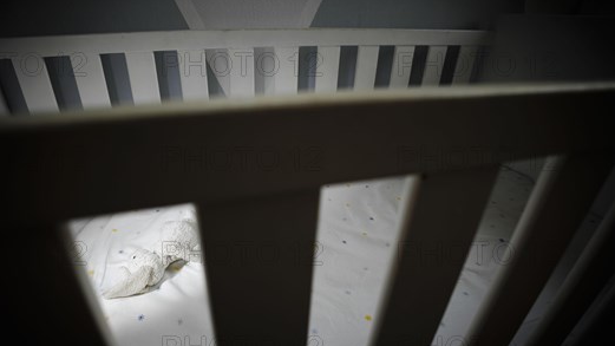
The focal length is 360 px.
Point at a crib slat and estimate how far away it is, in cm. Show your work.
Location: (34, 85)
Endpoints: (23, 57), (47, 112)
Span in the image = sqrt((47 - 23)^2 + (112 - 57)^2) = 60 px
Physical span ≈ 13.2 cm
Distance = focal length * physical span / span in the image = 360 * 13.2 / 60 = 79.2 cm
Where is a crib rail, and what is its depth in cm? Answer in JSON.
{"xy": [217, 60], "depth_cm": 93.4}
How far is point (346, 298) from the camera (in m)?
0.608
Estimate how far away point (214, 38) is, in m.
0.864
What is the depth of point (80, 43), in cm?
77.4
